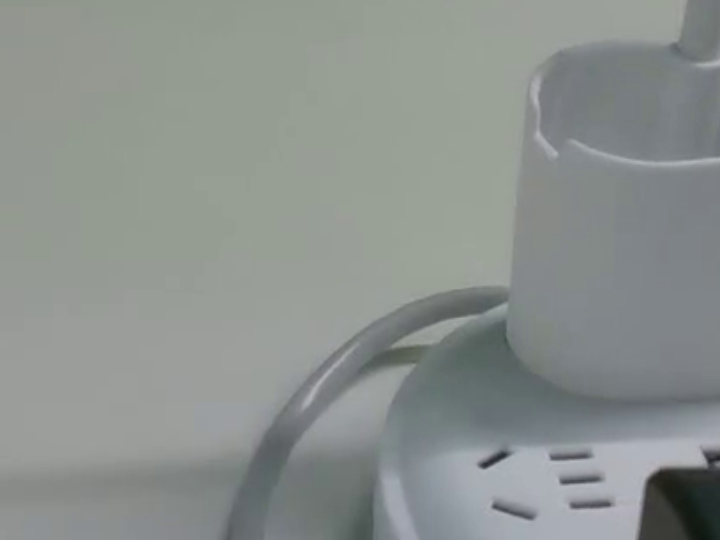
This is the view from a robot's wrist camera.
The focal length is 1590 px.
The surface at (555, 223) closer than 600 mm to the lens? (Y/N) Y.
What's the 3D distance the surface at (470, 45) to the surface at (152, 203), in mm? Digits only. 131
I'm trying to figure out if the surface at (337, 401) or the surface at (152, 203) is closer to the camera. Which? surface at (337, 401)
